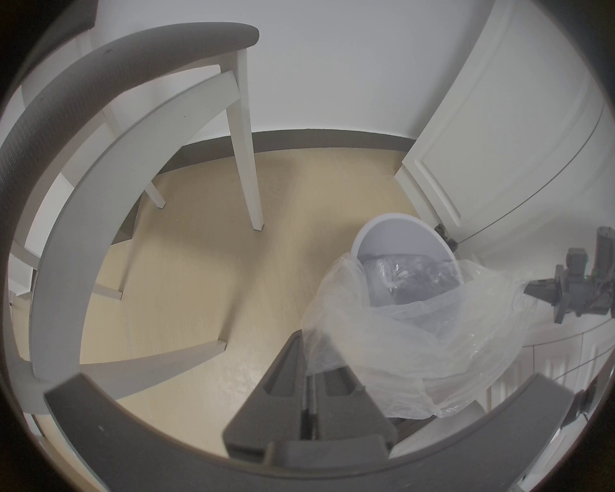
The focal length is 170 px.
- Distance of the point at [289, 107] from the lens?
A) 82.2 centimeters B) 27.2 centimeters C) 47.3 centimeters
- C
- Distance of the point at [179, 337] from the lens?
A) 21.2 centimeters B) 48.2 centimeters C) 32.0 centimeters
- C
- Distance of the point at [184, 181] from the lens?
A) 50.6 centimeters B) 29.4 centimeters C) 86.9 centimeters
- A
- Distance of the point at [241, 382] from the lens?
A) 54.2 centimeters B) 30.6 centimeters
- B
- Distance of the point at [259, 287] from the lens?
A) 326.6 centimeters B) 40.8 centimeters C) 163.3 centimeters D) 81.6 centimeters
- B
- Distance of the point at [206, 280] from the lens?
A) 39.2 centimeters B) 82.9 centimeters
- A
